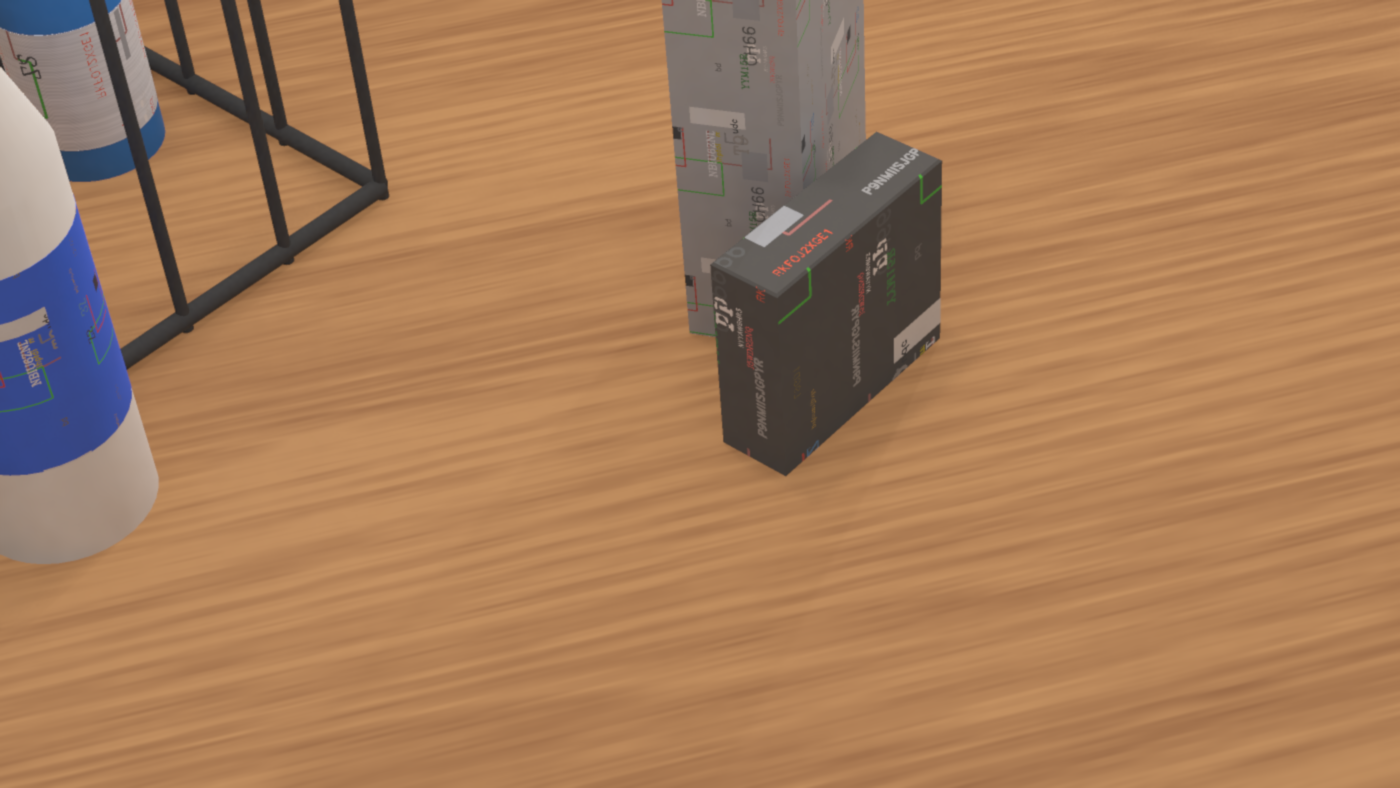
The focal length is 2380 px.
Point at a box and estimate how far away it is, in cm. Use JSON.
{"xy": [828, 301], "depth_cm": 74.1}
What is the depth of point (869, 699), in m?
0.699
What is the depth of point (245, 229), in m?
0.881
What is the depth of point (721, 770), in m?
0.683
